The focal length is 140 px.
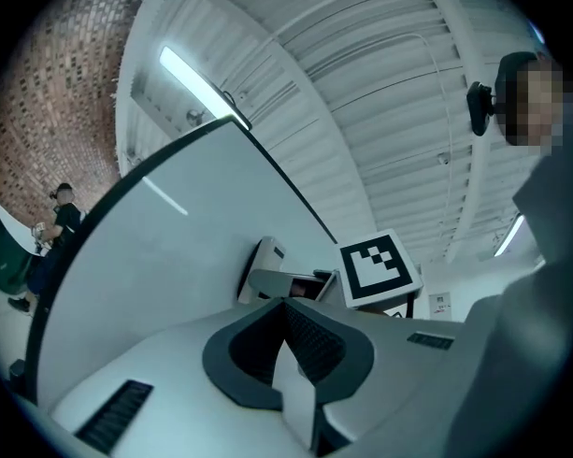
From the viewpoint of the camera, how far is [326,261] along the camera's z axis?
0.586 meters

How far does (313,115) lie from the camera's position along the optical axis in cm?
114.1

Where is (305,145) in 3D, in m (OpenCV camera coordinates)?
(0.211, -0.931, 1.421)

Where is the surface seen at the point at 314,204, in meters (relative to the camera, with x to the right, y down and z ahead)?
(0.429, -0.379, 2.114)

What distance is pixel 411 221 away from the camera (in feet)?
5.961

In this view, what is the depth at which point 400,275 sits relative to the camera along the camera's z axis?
4.08 inches

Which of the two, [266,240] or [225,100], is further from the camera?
[225,100]

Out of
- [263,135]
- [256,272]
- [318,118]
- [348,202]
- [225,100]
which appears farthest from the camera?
[348,202]

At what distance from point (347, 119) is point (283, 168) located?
0.947 meters

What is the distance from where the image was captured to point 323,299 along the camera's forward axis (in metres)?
0.132

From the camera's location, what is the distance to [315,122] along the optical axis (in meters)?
1.198

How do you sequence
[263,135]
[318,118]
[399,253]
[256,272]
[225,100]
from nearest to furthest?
[399,253], [256,272], [225,100], [318,118], [263,135]

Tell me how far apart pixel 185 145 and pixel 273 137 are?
5.054 ft

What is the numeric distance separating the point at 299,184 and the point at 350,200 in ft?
2.489

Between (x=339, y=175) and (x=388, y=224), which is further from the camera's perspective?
(x=388, y=224)

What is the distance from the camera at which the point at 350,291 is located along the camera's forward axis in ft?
0.388

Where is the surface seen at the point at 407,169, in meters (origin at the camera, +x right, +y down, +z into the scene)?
(1.394, -0.671, 1.265)

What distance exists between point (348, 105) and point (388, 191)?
115.7 centimetres

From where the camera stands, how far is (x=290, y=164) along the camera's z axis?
1662 millimetres

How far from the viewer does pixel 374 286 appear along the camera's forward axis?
4.35 inches

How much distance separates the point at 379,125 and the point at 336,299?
163.3cm

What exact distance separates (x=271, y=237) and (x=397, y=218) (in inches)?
93.76

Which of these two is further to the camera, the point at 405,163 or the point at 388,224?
the point at 388,224
